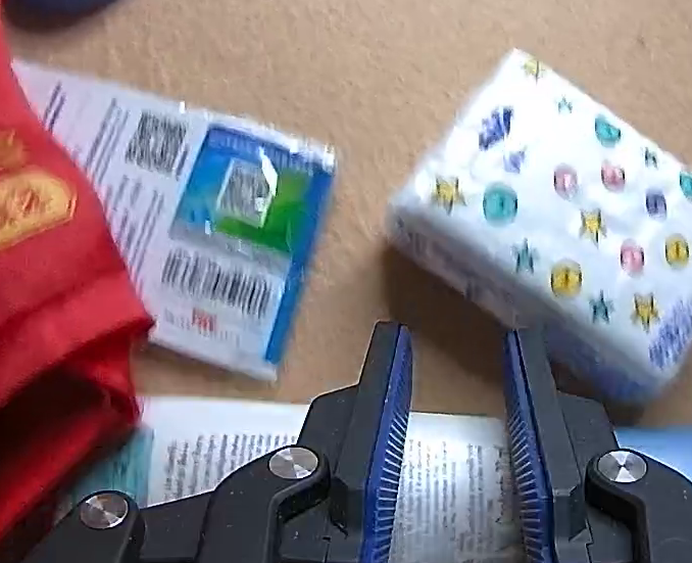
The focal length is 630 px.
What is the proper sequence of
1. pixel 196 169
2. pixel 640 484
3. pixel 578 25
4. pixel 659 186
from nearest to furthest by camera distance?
pixel 640 484 < pixel 659 186 < pixel 196 169 < pixel 578 25

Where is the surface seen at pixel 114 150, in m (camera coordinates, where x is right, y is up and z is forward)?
(-0.059, 0.030, 0.148)

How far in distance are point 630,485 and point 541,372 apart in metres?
0.030

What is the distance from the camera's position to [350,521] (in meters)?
0.078

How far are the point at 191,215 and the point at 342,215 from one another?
0.118 feet

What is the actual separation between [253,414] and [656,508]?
0.258 ft

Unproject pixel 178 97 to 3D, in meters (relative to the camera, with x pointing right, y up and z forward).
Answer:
(-0.045, 0.046, 0.155)

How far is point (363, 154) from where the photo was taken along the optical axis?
154 millimetres

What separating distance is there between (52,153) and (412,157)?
3.40 inches

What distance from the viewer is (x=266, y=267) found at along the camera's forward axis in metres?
0.144

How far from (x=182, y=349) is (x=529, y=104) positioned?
0.095 meters

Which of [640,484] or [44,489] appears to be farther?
[44,489]

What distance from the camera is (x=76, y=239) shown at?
114 millimetres

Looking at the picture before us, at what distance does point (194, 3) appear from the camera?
162 mm

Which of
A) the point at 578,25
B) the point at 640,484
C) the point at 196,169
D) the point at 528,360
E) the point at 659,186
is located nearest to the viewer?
the point at 640,484

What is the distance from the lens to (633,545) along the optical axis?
6.8 centimetres

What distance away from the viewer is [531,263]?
11.9 centimetres

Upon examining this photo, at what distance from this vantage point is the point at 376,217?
0.151 meters

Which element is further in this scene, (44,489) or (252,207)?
(252,207)

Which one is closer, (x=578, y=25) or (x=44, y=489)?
(x=44, y=489)

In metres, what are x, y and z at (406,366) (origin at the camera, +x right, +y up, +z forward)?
(0.011, -0.015, 0.112)

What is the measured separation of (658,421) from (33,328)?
0.140 meters

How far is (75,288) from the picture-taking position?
11.1cm
